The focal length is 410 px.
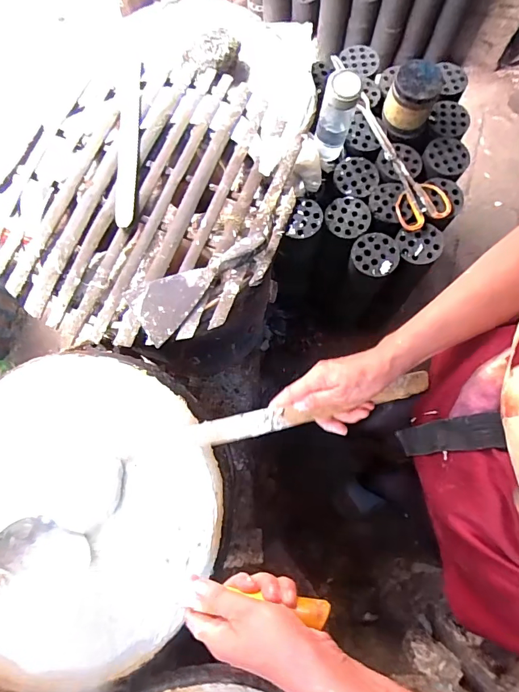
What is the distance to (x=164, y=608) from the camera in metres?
0.478

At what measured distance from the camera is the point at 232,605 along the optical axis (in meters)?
0.350

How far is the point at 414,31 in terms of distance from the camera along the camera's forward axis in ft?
5.450

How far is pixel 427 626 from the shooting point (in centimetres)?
115.3

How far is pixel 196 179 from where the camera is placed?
0.661 m

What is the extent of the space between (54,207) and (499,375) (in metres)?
0.665

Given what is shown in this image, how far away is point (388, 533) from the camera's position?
49.77 inches

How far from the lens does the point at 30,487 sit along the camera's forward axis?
19.76 inches

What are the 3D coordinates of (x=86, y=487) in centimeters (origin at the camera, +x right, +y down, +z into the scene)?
(-20.8, 17.0, 49.4)

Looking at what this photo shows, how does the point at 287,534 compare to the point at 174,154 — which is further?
the point at 287,534

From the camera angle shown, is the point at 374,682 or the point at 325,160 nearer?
the point at 374,682

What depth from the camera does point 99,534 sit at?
485 millimetres

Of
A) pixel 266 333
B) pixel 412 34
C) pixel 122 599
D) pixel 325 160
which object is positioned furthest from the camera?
pixel 412 34

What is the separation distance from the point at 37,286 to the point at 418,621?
51.57 inches

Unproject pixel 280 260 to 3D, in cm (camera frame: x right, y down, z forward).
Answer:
(4.8, -19.3, 93.0)

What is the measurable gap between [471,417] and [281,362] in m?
0.951

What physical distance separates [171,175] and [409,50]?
64.70 inches

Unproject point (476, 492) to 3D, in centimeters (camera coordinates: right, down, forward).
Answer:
(18.6, 12.5, 35.2)

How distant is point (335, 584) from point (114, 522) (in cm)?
95.6

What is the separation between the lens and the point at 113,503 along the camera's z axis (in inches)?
19.42

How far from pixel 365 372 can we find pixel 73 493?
0.374 metres

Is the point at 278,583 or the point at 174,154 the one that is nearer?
the point at 278,583

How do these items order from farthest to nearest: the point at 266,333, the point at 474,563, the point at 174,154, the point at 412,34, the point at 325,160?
the point at 412,34, the point at 266,333, the point at 325,160, the point at 174,154, the point at 474,563
